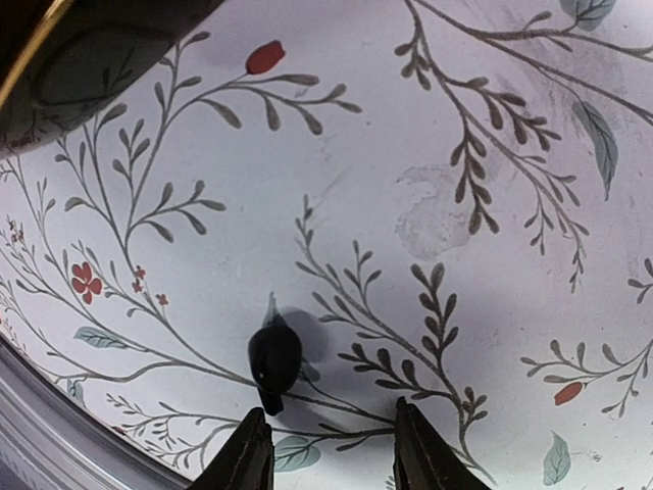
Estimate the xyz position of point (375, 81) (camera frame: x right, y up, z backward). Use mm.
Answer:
(12, 39, -78)

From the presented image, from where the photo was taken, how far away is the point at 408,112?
0.257 ft

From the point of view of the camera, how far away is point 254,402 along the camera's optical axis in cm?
10.1

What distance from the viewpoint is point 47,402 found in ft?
0.434

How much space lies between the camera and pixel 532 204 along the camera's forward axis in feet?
0.254

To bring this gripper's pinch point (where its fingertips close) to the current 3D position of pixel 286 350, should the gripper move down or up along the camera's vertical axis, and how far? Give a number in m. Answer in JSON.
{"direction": "up", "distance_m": 0.026}

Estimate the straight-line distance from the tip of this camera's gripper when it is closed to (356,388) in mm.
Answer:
13

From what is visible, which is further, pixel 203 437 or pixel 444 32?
pixel 203 437

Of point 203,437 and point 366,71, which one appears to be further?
point 203,437

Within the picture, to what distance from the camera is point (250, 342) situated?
0.090 metres

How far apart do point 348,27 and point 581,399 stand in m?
0.131

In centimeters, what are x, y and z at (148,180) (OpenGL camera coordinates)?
(-5.2, 1.8, -9.2)

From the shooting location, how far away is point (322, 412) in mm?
98

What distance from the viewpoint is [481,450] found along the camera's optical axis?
93 millimetres

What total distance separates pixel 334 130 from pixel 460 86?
0.110 ft

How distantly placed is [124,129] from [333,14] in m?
0.069

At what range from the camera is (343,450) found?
10.0 cm

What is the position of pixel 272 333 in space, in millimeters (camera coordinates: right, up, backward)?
(-14, -24, -88)

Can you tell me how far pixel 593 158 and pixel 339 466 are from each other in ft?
0.400

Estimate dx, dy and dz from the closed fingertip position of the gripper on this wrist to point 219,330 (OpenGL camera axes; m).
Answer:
(-0.033, 0.027, -0.004)

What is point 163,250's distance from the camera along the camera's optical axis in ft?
0.312

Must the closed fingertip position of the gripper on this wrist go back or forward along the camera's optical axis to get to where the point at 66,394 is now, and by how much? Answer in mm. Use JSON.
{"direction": "forward", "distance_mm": 26}

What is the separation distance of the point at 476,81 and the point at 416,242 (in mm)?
43

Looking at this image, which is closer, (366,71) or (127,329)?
(366,71)

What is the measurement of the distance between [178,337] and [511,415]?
0.108 m
